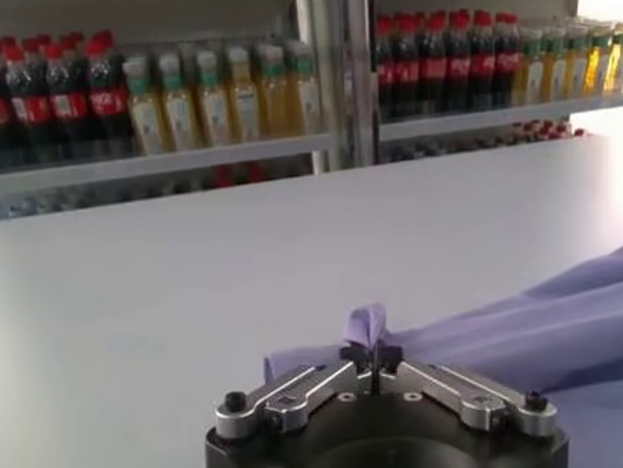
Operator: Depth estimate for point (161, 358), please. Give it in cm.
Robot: about 27.8cm
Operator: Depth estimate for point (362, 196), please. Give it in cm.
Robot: about 49.3cm
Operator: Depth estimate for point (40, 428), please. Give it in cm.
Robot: about 23.7cm
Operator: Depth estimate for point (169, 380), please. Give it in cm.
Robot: about 26.0cm
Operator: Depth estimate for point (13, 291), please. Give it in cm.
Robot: about 36.7cm
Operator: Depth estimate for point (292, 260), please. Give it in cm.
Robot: about 37.5cm
